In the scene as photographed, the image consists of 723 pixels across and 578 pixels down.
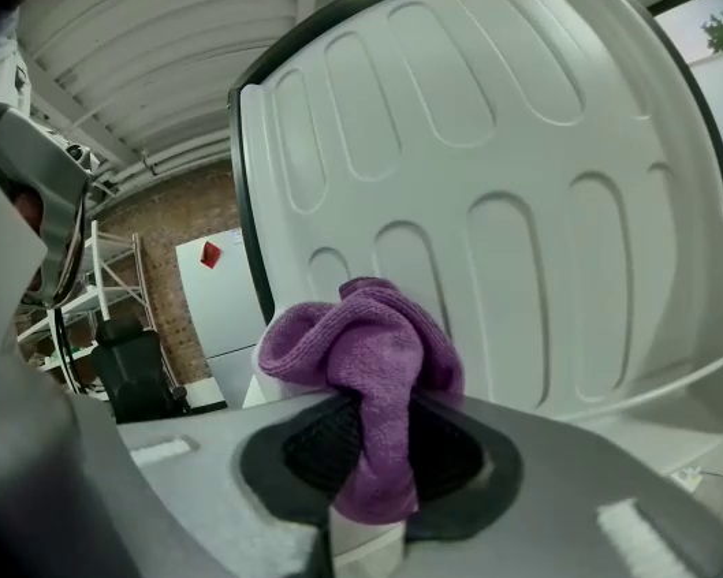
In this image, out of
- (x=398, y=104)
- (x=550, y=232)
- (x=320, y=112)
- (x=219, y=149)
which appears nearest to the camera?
(x=550, y=232)

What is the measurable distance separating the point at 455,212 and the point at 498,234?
27 millimetres

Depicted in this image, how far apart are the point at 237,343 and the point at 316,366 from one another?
149.0 cm

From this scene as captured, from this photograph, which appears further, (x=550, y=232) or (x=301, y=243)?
(x=301, y=243)

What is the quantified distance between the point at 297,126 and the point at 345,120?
0.048 m

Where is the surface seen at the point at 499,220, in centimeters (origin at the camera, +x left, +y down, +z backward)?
(-7.5, -3.8, -9.4)

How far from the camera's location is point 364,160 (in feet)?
0.408

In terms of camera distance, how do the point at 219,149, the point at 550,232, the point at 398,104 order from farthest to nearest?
the point at 219,149 → the point at 398,104 → the point at 550,232

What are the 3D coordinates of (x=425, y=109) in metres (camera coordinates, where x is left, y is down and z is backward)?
(-0.037, -0.110, -0.098)

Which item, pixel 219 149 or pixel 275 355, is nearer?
pixel 275 355

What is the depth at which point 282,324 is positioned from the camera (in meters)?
0.109

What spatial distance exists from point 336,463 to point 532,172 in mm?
179

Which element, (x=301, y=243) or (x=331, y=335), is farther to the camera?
(x=301, y=243)

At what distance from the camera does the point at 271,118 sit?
14.8cm

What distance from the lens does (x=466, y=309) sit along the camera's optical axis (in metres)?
0.112

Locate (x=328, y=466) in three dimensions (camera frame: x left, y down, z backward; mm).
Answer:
(17, 80, -76)

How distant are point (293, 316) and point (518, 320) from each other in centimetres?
12.8

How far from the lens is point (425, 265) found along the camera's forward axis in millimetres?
120

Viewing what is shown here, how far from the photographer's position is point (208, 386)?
5.593 ft

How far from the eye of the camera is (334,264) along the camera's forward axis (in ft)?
0.493

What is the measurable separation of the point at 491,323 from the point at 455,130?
116 mm

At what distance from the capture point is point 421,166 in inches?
4.27

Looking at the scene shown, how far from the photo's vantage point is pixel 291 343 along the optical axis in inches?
4.26
